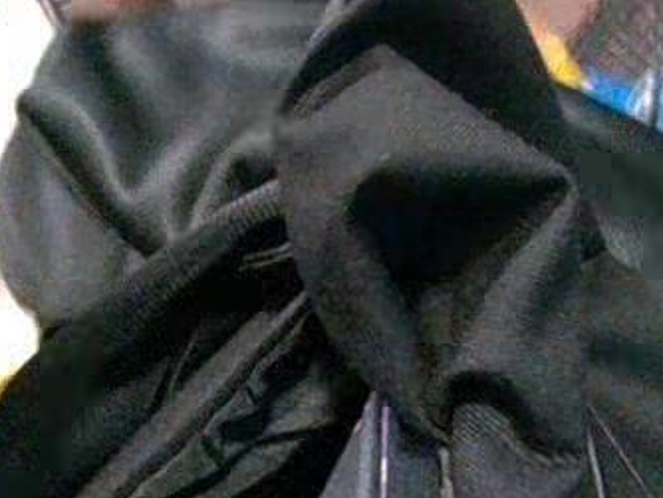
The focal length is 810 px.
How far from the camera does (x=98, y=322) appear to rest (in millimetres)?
113

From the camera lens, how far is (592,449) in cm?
7.5

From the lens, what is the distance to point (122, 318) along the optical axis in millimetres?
112

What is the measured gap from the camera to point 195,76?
0.462 ft

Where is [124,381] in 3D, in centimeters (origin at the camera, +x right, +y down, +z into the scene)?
(-2.9, 1.9, 11.6)

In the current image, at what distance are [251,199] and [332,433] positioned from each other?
0.105ft

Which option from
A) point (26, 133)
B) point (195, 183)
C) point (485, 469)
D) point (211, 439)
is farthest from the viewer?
point (26, 133)

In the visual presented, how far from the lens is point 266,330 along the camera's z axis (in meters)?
0.105

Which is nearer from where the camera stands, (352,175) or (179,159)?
(352,175)

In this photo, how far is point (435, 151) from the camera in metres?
0.080

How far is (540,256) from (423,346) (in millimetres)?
15

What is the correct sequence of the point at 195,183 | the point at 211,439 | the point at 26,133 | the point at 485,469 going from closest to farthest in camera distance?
the point at 485,469 < the point at 211,439 < the point at 195,183 < the point at 26,133

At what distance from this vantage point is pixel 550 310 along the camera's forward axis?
0.079 m

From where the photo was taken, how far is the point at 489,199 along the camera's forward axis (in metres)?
0.082

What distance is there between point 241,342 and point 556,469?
0.049 m

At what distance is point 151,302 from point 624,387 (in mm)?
62

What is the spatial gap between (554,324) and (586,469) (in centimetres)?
1.4

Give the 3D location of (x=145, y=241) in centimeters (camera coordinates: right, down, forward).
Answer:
(-2.9, -0.1, 13.1)

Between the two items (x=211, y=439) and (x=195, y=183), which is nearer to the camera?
(x=211, y=439)

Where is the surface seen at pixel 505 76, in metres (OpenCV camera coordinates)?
(0.021, -0.020, 0.096)

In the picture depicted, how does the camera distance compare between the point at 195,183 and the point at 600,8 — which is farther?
the point at 600,8

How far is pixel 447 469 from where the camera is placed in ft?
0.241

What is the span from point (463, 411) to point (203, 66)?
3.45 inches
